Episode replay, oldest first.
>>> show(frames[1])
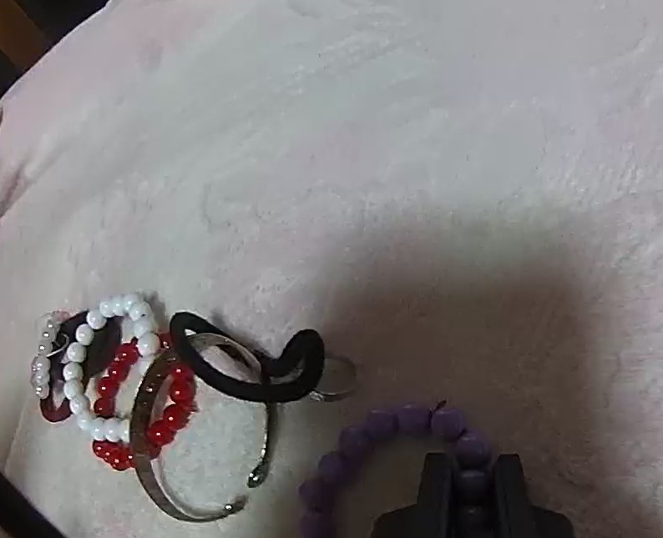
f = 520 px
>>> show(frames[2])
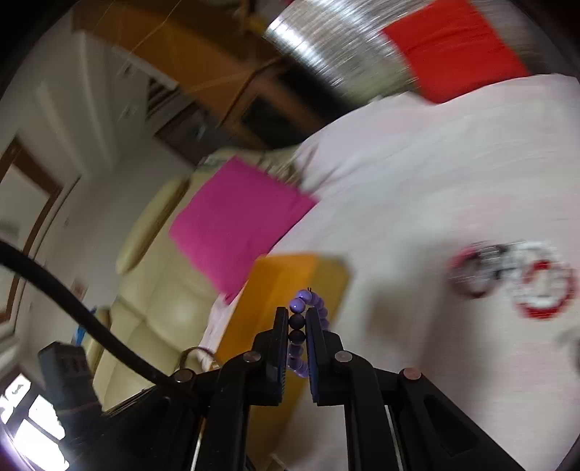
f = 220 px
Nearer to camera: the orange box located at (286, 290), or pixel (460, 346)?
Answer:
Pixel (460, 346)
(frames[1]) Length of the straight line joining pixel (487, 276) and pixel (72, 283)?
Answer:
26.4 centimeters
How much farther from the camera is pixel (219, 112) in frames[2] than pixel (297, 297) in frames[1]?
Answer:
75.8 centimeters
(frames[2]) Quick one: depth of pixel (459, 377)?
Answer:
13.0 centimeters
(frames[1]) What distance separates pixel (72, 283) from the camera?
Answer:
30.2 centimeters
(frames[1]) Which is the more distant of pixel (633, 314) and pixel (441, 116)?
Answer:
Pixel (441, 116)
